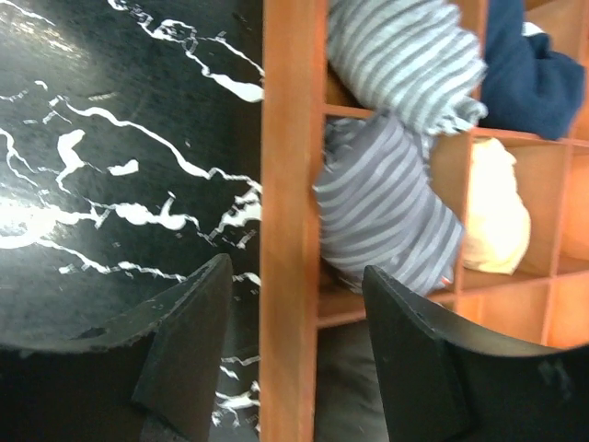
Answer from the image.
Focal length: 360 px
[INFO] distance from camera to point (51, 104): 13.7 cm
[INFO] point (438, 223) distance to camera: 16.7 cm
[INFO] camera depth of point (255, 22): 16.7 cm
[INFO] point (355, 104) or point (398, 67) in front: point (398, 67)
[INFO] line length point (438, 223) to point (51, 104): 16.9 cm
